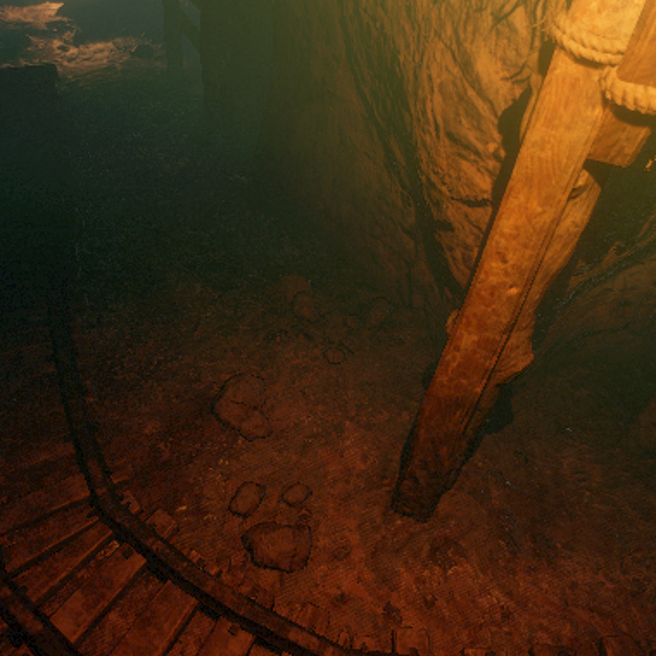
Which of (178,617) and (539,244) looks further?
(178,617)

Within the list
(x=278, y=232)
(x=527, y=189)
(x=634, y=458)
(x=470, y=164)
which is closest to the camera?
(x=527, y=189)

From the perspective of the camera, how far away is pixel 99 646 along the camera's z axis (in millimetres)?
3085

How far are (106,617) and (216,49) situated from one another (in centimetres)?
574

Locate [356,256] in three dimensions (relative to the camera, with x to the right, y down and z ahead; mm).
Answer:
(263, -710, 5476)

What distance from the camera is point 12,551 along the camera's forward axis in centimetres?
323

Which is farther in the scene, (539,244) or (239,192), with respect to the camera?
(239,192)

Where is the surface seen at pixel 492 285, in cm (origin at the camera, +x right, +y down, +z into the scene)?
(68, -18, 235)

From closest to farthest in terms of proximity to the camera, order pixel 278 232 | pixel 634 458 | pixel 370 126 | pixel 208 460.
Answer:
pixel 208 460, pixel 634 458, pixel 370 126, pixel 278 232

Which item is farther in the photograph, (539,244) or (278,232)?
(278,232)

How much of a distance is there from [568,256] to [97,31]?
11.0 metres

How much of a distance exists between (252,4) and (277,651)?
5.99 meters

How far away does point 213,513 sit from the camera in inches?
144

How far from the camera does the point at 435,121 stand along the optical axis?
3.40m

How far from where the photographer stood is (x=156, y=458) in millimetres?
3853

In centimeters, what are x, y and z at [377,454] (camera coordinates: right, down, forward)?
(35, 94, 413)

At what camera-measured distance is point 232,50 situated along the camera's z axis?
6400mm

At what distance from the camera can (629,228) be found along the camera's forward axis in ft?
10.8

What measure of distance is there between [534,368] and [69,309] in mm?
4036

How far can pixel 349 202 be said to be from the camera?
531 cm

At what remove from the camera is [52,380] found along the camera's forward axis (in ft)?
13.8

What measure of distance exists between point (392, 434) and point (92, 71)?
25.4 ft

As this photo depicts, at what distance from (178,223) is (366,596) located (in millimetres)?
4169
